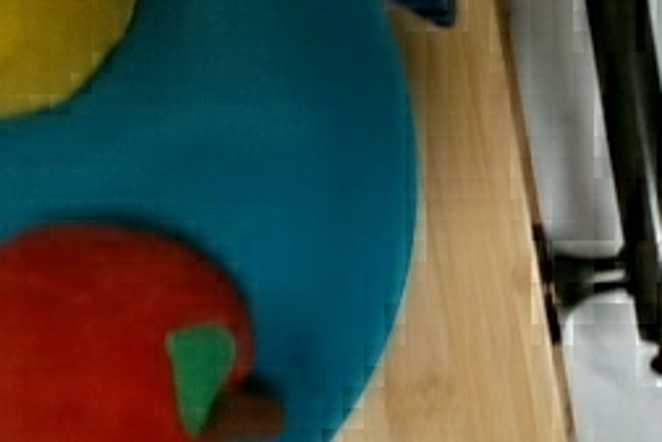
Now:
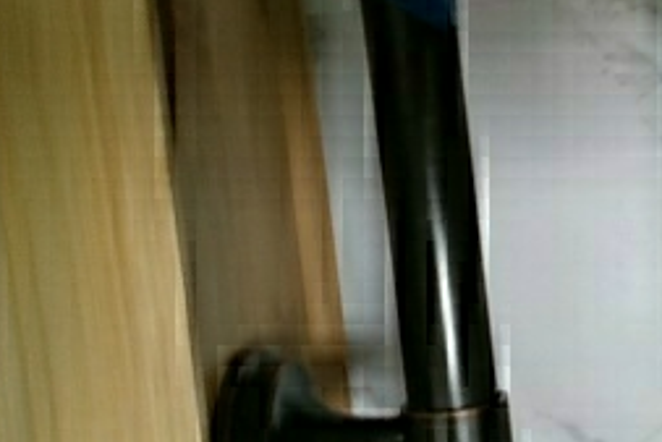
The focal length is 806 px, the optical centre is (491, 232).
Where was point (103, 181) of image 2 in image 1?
[469, 95]
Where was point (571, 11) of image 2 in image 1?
out of view
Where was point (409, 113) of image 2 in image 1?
[620, 51]
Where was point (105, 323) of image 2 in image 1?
[475, 176]
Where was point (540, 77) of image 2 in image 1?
out of view
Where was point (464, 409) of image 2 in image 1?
out of view
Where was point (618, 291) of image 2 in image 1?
out of view
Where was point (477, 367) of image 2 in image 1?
out of view
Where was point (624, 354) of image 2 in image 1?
out of view
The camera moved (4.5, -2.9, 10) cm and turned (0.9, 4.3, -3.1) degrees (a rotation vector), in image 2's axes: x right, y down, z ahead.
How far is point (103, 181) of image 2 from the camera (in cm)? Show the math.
Match in image 1: (469, 95)
Lens distortion: small
Corrected for the turn = (469, 95) rotated by (-0.9, -4.3, 3.1) degrees = (416, 105)
Disparity in x = 416 − 103 = 313 px
Pixels from centre = 416 − 491 = -75 px
Depth = (focal length × move right − pixels from centre × move ahead) / disparity = (806 × 4.5 − (-75) × 10) / 313 = (3627 − (-750)) / 313 = 4377 / 313 = 14.0 cm
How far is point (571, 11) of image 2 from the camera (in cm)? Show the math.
Match in image 1: out of view, so can't triangulate
Depth by eye ≈ 26.6 cm
